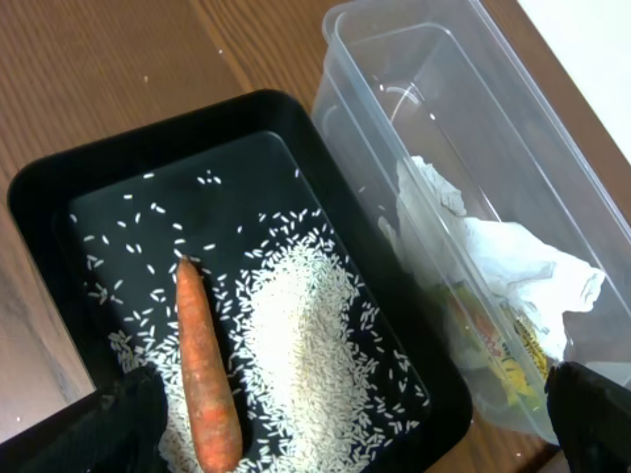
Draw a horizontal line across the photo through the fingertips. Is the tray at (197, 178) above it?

Yes.

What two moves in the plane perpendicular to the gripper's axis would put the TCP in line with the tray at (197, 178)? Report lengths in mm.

113 mm to the left / 25 mm down.

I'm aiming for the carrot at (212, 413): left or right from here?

Left.

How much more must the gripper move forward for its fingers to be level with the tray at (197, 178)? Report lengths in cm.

~22.4 cm.

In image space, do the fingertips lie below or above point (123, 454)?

Above.

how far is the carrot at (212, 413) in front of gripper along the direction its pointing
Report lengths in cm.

~10.1 cm.

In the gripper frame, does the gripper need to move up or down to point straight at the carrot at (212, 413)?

Down.

